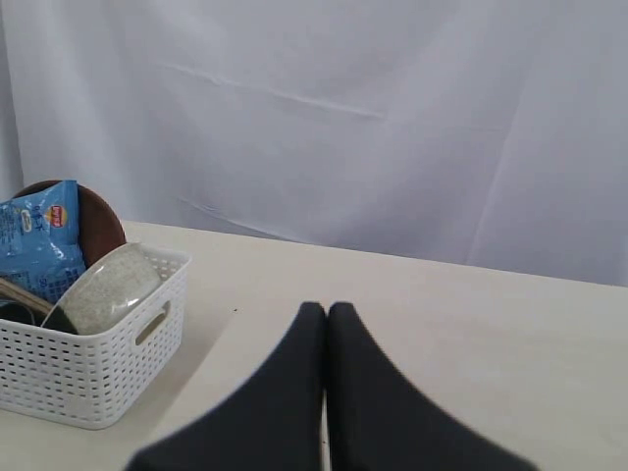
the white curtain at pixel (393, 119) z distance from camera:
81cm
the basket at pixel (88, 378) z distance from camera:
35cm
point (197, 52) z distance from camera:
83cm
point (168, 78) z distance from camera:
85cm
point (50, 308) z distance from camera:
40cm
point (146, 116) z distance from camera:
89cm
